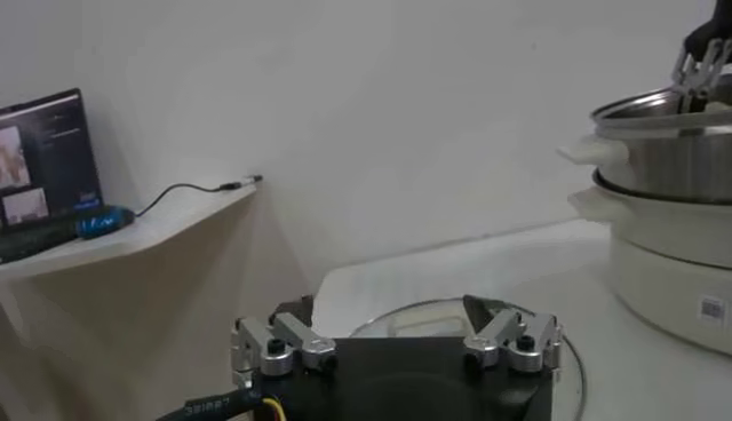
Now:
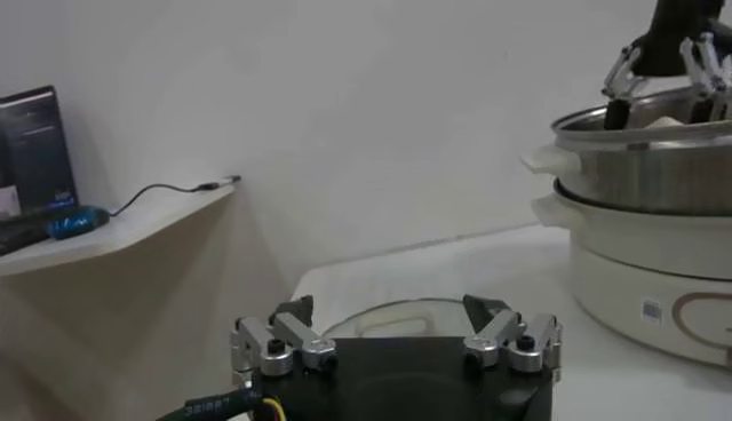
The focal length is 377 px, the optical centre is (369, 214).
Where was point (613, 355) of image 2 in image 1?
[665, 357]
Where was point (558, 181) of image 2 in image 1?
[598, 173]
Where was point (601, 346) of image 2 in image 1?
[650, 347]
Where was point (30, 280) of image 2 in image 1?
[58, 281]
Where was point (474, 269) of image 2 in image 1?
[503, 267]
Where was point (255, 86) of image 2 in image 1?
[276, 84]
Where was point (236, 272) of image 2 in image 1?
[258, 272]
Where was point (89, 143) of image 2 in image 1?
[113, 144]
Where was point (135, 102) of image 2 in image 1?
[157, 102]
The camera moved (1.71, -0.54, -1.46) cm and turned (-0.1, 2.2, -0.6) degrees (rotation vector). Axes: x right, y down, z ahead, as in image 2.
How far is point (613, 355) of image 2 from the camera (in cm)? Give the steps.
Match in image 1: (665, 357)
Lens distortion: small
With the camera's turn undone = (665, 357) rotated by (0.1, -2.2, 0.6) degrees = (641, 355)
Shift in x = 641 - 613 = 28 px
Pixels from centre = 641 - 369 = 272 px
Depth = (focal length * move right - pixels from centre * move ahead) / shift = (377 * 1.71 - 272 * (-1.46)) / 28 = (644.67 - (-397.12)) / 28 = 1041.79 / 28 = 37.2 cm
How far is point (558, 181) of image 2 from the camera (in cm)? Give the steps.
Match in image 1: (598, 173)
Lens distortion: small
With the camera's turn undone = (598, 173) rotated by (0.1, -2.2, 0.6) degrees = (579, 176)
Shift in x = 579 - 558 = 21 px
Pixels from centre = 579 - 369 = 210 px
Depth = (focal length * move right - pixels from centre * move ahead) / shift = (377 * 1.71 - 210 * (-1.46)) / 21 = (644.67 - (-306.6)) / 21 = 951.27 / 21 = 45.3 cm
